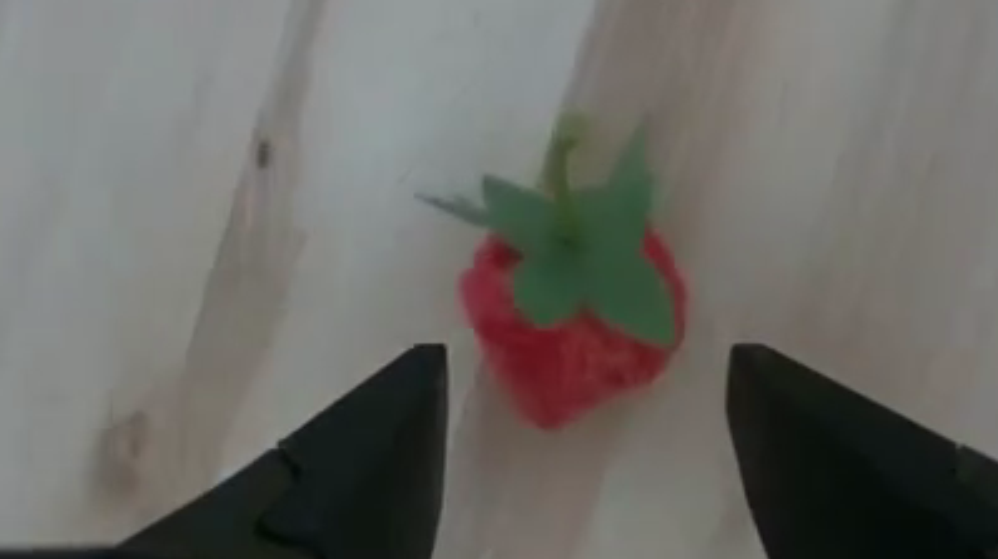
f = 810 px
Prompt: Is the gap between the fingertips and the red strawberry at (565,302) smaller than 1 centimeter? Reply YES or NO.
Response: NO.

